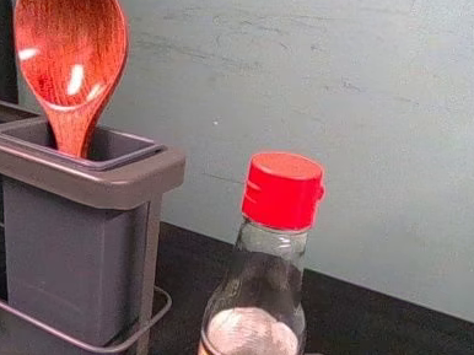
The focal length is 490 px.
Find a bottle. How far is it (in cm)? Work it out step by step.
Location: (251, 349)
Endpoints: (208, 307), (305, 321)
Apparent size = √((305 - 208)² + (321 - 307)²) = 98 px
True size ≈ 4.2 cm
Distance = focal length · true size / apparent size = 490 · 4.2 / 98 = 21.0 cm
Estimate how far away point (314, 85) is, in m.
0.700
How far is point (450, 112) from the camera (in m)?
0.630
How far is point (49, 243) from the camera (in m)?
0.220
